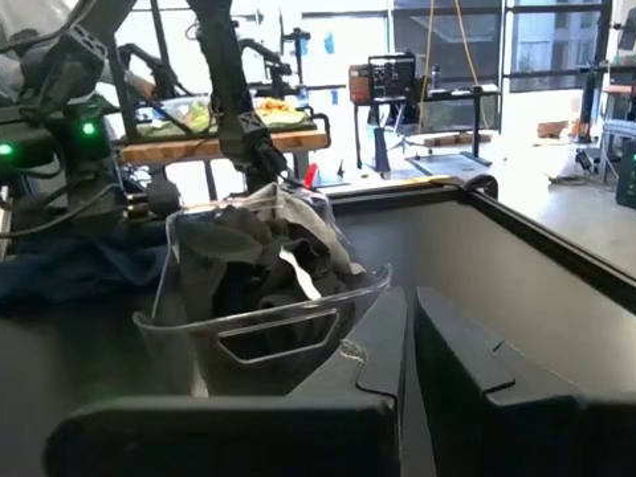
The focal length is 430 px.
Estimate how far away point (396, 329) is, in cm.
8.0
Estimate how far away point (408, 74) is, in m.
2.663
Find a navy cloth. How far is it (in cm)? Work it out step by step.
Position in the image: (69, 269)
Edge pixels: (55, 239), (62, 301)
Apparent size = sqrt((62 - 55)^2 + (301 - 239)^2) = 62 px
Real size: about 7.2 cm
Distance from the camera = focal length * real size / apparent size = 430 * 7.2 / 62 = 49.9 cm
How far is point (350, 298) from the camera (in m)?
0.297
